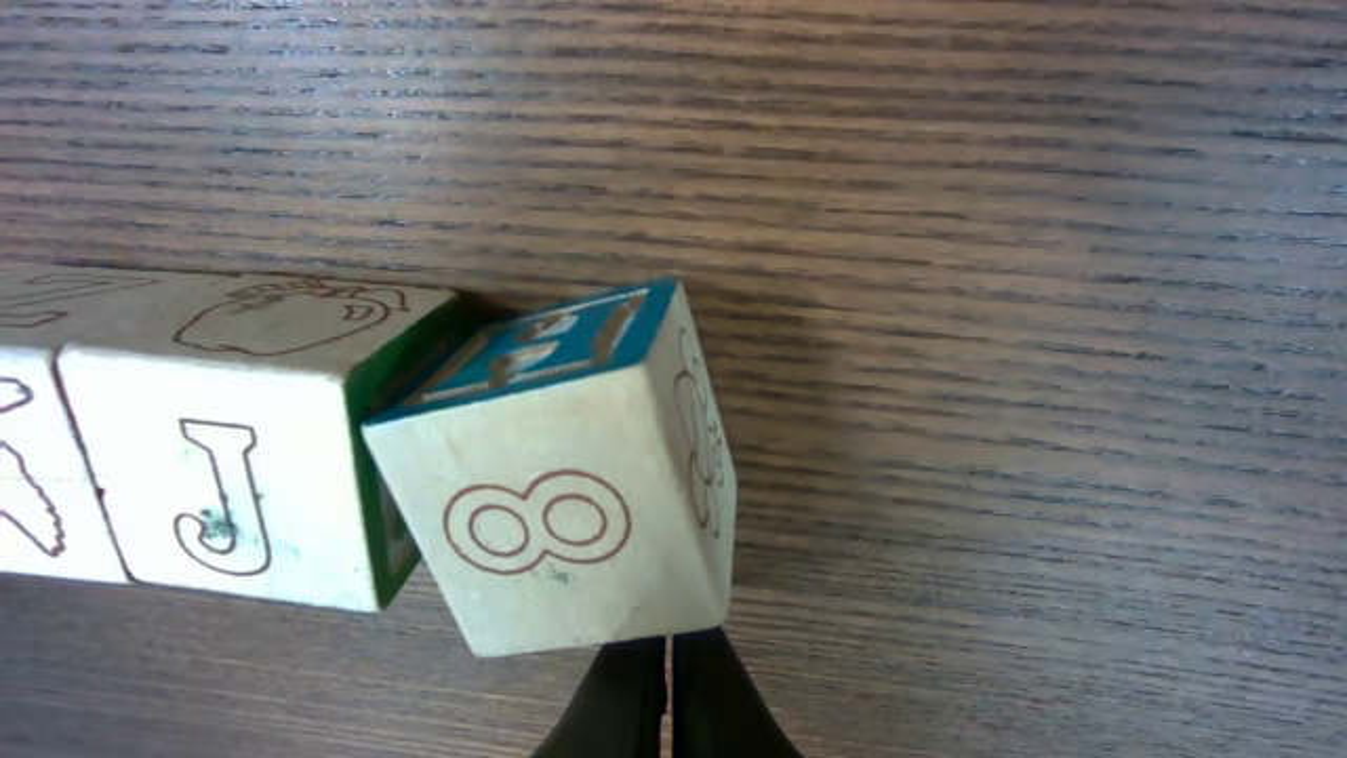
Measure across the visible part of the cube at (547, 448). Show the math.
True size: about 3.8 cm
Edges: (513, 323), (601, 640)
Size in the image = sqrt((601 - 513)^2 + (640 - 323)^2) = 329 px
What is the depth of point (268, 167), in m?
0.09
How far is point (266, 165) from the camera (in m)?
0.09
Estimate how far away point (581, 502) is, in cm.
6.7
